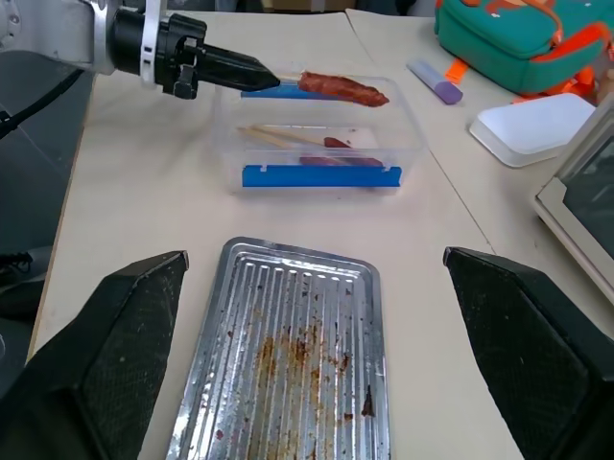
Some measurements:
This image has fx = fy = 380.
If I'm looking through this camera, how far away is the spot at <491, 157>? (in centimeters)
about 45.6 cm
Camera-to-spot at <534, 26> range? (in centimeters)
about 53.1 cm
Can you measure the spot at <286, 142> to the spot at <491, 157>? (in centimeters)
about 24.9 cm
